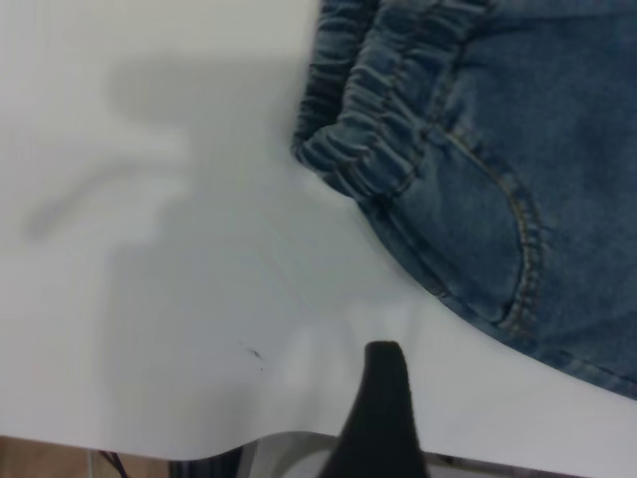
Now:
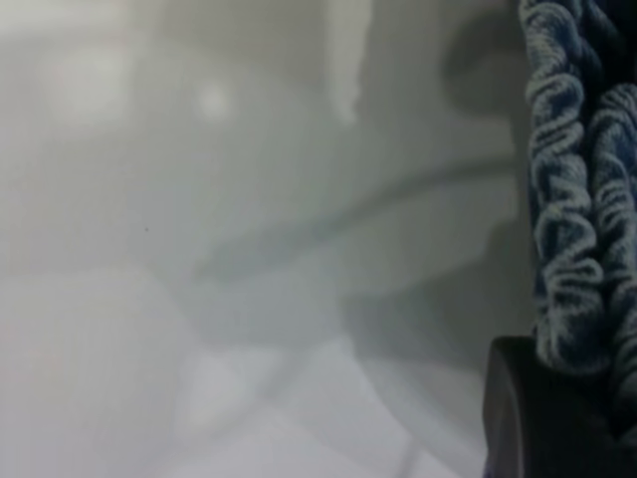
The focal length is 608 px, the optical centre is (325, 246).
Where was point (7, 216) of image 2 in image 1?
[105, 149]
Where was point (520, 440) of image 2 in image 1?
on the gripper
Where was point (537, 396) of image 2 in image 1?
on the gripper
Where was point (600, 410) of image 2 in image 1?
on the gripper
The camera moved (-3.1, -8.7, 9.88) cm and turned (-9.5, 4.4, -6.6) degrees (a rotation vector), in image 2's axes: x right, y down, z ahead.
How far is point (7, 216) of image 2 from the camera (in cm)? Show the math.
Same point in image 1: (105, 149)
Lens distortion: small
With the camera's turn undone = (105, 149) rotated by (9.5, -4.4, 6.6) degrees = (59, 7)
Disparity in y = 7 - 216 = -209 px
Pixels from centre = 7 - 246 = -239 px
Depth = (focal length × move down - pixels from centre × move ahead) / disparity = (608 × (-8.7) - (-239) × 9.88) / (-209) = (-5289.6 - (-2361.32)) / (-209) = -2928.28 / (-209) = 14.0 cm
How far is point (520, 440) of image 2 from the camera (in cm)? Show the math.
Same point in image 1: it moves with the camera, so can't triangulate
Depth ≈ 9.1 cm
